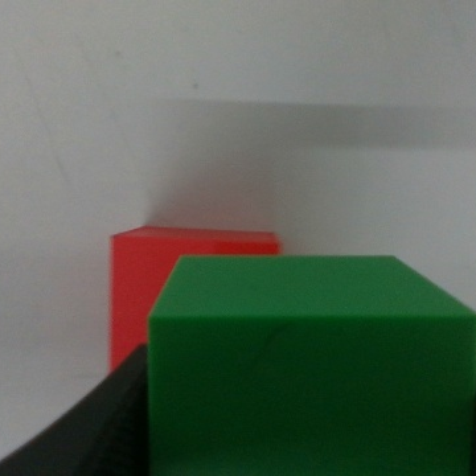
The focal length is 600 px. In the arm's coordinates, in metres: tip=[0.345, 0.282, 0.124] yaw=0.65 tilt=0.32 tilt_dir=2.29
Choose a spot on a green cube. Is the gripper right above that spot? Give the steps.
Green cube: at (311, 360)
Going straight down, the gripper lands at: (297, 396)
Offset right in the picture ≈ 0.001 m
Offset up in the picture ≈ 0.013 m
Picture right, in the arm's axes = (cos(yaw), sin(yaw)) = (cos(0.65), sin(0.65)) = (0.796, 0.605)
Picture up, in the arm's axes = (-sin(yaw), cos(yaw)) = (-0.605, 0.796)
Move = offset right · picture right + offset up · picture up = 0.001 · (0.796, 0.605) + 0.013 · (-0.605, 0.796) = (-0.007, 0.011) m
Target = tip + move = (0.345, 0.282) + (-0.007, 0.011) = (0.338, 0.293) m
Distance to move = √((-0.007)² + 0.011²) = 0.013 m
Lined up (within 0.02 m)? 0.013 < 0.02, so yes
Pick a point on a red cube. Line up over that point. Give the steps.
Red cube: at (135, 288)
Going straight down, the gripper lands at: (297, 396)
Offset right in the picture ≈ -0.050 m
Offset up in the picture ≈ 0.012 m
Picture right, in the arm's axes = (cos(yaw), sin(yaw)) = (cos(0.65), sin(0.65)) = (0.796, 0.605)
Picture up, in the arm's axes = (-sin(yaw), cos(yaw)) = (-0.605, 0.796)
Move = offset right · picture right + offset up · picture up = -0.050 · (0.796, 0.605) + 0.012 · (-0.605, 0.796) = (-0.047, -0.021) m
Target = tip + move = (0.345, 0.282) + (-0.047, -0.021) = (0.298, 0.261) m
Distance to move = √((-0.047)² + (-0.021)²) = 0.051 m
Lined up before the move (within 0.02 m)? 0.051 ≥ 0.02, so no
